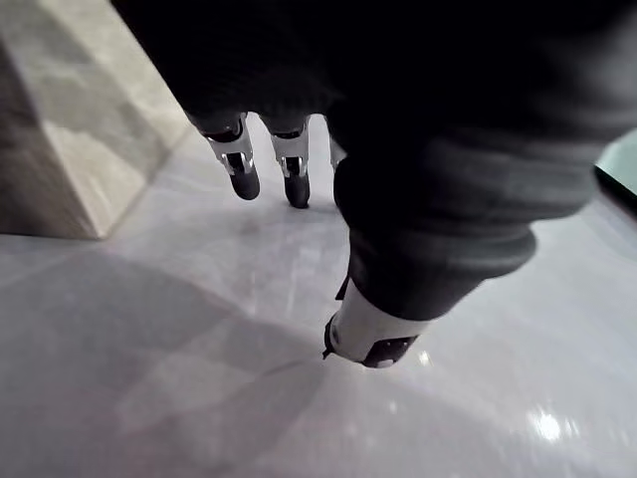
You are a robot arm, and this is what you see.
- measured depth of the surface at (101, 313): 4.6 in
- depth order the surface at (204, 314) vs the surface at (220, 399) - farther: The surface at (204, 314)
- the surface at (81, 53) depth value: 4.3 in
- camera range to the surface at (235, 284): 5.3 in
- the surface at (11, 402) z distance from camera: 3.7 in
